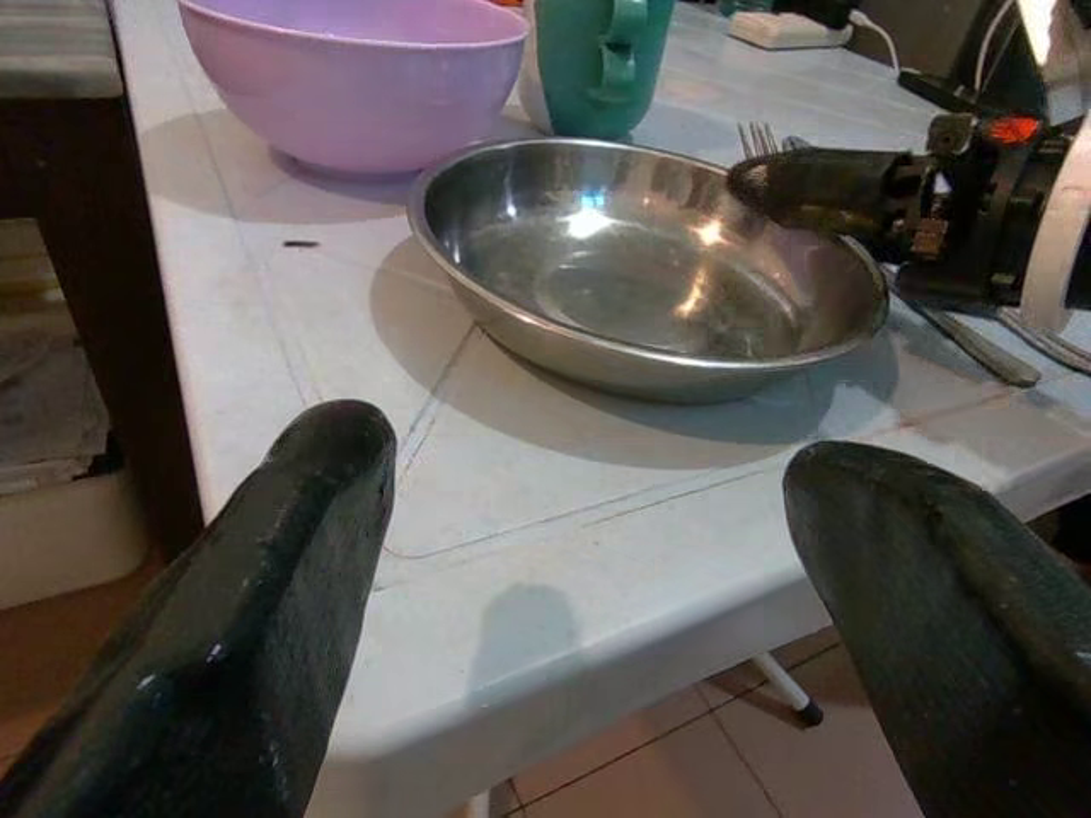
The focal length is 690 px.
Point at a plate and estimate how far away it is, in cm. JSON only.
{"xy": [648, 275], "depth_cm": 27.7}
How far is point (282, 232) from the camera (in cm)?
26.8
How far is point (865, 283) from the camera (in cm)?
23.9
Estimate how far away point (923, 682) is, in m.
0.072
